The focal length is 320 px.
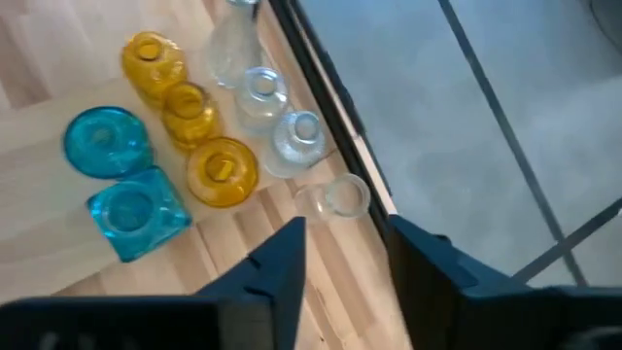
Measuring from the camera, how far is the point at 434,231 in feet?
4.839

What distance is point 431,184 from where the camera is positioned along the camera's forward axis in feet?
4.943

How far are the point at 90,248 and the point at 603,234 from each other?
93.60 inches

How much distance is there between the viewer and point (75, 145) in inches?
10.78

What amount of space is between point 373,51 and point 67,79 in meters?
1.369

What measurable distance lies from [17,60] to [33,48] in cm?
2.3

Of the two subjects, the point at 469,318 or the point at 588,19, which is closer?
the point at 469,318

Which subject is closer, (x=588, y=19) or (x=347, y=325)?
(x=347, y=325)

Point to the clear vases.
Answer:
[296,144]

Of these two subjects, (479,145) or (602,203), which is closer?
(479,145)

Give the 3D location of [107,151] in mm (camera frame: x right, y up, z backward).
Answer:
(-183, 21, -274)

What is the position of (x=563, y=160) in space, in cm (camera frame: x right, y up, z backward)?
(139.9, 8.1, -177.6)

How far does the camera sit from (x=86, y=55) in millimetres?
408

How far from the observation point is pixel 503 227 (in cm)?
159.2

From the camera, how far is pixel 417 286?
0.079m

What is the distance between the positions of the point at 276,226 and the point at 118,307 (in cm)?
41.5

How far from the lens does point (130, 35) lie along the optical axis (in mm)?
427

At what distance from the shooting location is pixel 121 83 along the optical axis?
37.3cm
